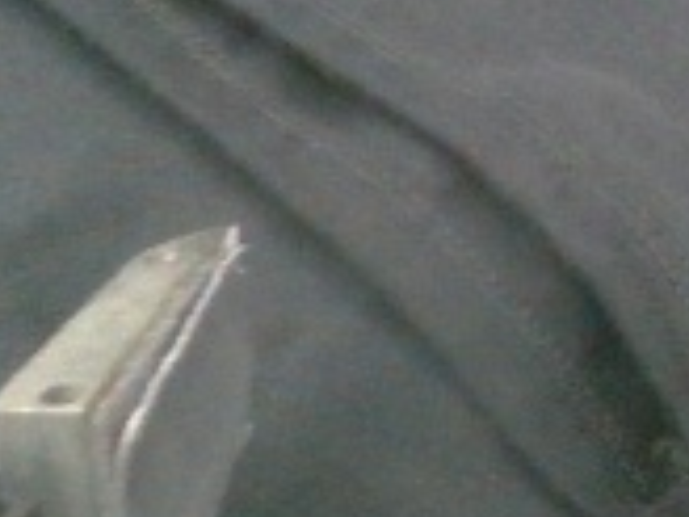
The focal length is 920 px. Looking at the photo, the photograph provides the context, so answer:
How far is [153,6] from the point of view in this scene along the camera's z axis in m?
0.168

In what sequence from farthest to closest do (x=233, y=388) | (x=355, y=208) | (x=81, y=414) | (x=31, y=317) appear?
1. (x=355, y=208)
2. (x=31, y=317)
3. (x=233, y=388)
4. (x=81, y=414)

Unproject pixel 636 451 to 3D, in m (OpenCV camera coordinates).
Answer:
(0.046, 0.031, 0.141)

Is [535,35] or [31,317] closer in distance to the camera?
[31,317]

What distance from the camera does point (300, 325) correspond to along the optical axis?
0.484 ft

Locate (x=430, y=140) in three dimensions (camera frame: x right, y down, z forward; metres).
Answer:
(0.015, -0.021, 0.158)

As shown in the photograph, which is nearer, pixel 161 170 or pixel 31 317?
pixel 31 317

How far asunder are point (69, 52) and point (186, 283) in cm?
8.8

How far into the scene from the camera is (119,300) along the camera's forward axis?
0.293ft

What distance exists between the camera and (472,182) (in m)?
0.156

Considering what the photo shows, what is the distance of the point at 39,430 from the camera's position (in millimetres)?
71

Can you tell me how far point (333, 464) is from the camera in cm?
13.9

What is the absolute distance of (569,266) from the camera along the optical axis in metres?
0.149

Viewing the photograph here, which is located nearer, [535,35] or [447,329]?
[447,329]

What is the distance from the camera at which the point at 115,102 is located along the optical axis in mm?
160

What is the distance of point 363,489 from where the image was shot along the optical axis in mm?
138

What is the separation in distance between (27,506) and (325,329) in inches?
3.09

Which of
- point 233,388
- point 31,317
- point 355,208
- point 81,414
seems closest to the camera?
point 81,414

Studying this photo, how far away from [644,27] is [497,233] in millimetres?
58

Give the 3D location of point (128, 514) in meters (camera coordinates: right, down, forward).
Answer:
(-0.016, 0.019, 0.072)

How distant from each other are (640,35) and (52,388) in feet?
0.455

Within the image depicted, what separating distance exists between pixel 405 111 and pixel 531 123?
0.024 m
